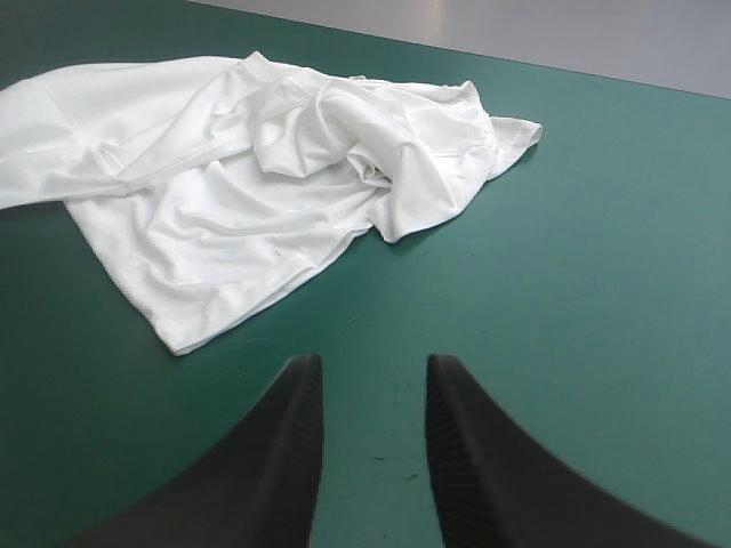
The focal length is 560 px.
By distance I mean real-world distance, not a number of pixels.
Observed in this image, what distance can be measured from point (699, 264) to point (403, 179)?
230 millimetres

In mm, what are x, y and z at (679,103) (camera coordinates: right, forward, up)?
(353, 640, 162)

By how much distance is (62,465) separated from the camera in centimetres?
28.4

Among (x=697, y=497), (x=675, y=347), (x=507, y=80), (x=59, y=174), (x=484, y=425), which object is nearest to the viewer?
(x=484, y=425)

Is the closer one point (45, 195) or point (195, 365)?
point (195, 365)

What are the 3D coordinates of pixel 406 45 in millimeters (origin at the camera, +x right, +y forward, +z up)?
(54, 734, 262)

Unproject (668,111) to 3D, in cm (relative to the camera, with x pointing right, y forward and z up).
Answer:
(33.3, 62.3, 14.9)

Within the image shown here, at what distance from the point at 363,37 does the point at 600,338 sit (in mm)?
531

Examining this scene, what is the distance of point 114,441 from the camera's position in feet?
0.97

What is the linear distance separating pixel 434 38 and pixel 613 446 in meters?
0.59

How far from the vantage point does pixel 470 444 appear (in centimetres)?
8.3

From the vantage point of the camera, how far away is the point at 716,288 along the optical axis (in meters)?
0.41

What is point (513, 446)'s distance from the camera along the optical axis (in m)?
0.08

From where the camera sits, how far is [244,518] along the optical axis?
0.06m

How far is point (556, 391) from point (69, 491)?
0.26 metres

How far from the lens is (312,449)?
0.10m

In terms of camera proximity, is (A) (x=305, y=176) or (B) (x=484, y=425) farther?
(A) (x=305, y=176)

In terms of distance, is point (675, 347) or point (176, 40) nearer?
point (675, 347)

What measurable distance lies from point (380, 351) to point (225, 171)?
0.23 meters

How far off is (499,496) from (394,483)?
232mm

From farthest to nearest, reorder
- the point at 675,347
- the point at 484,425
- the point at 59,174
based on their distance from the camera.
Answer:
the point at 59,174 > the point at 675,347 > the point at 484,425

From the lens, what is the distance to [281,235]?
419 mm

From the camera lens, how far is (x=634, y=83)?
67.4 centimetres
